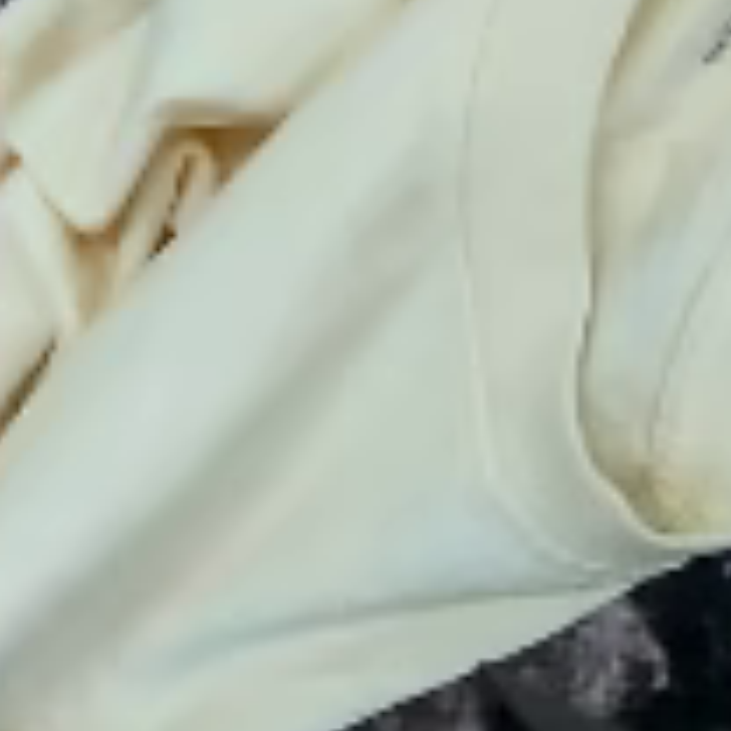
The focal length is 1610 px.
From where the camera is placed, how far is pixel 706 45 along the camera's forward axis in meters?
0.302

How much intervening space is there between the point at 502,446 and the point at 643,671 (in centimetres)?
7.4

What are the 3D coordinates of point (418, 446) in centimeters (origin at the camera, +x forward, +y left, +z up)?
(30.6, -1.0, -1.5)

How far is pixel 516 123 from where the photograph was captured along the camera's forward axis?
0.952ft

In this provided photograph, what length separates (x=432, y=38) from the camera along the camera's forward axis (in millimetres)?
292

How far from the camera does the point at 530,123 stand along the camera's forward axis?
290 millimetres

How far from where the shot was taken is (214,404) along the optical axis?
11.89 inches

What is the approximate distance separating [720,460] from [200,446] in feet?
0.306

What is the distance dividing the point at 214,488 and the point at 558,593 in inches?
2.72

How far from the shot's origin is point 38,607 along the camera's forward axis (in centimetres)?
31.4

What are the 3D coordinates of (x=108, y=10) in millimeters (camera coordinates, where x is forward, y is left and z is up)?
(343, 54, 76)

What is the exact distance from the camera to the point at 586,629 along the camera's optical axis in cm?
35.0

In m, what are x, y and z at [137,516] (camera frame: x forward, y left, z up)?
(0.308, 0.044, -0.029)

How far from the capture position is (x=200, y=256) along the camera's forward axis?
0.307 meters

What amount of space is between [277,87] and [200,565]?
0.095 meters

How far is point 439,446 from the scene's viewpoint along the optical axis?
0.305 m

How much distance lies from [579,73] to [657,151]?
0.88 inches

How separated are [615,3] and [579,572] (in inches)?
4.01
